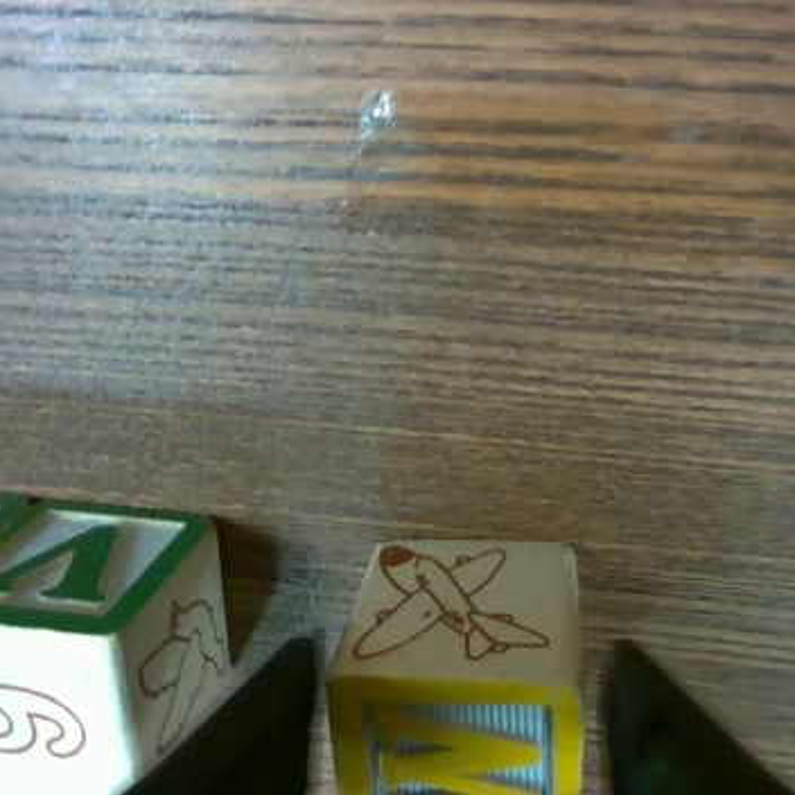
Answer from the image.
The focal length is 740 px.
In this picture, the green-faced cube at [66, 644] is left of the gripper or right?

left

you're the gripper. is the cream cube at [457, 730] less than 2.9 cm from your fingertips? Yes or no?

yes

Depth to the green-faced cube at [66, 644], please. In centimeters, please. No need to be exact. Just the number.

9

